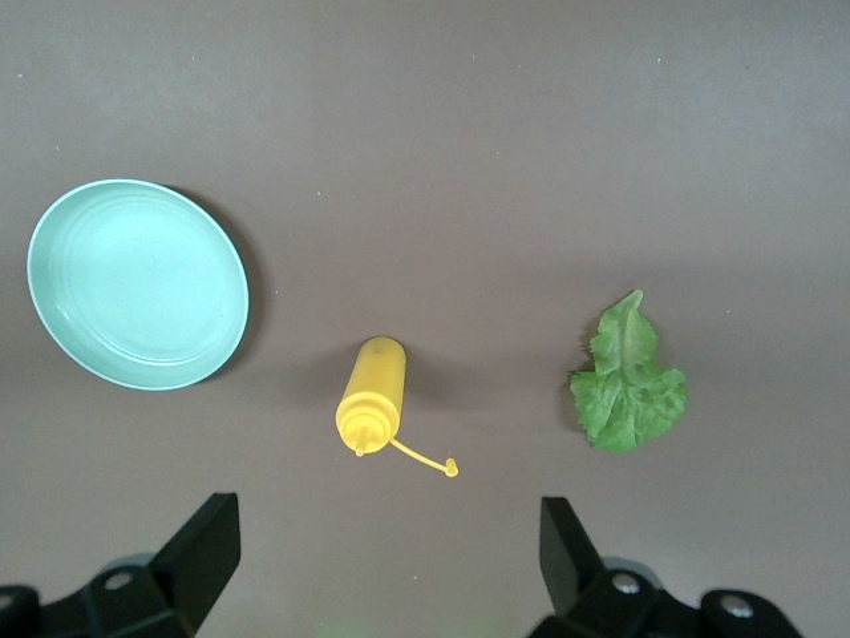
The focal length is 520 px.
Pushing it toward the image centre, which direction does the mint green plate near (137,283) go: left or right?
Answer:
Right
If the yellow squeeze bottle near (369,398) were knocked directly away from the green lettuce leaf, would it slide toward the left or right edge of the picture?
Answer:
Left
Would the yellow squeeze bottle near (369,398) have to shift right in the image to move horizontally toward the green lettuce leaf?
Answer:
Yes
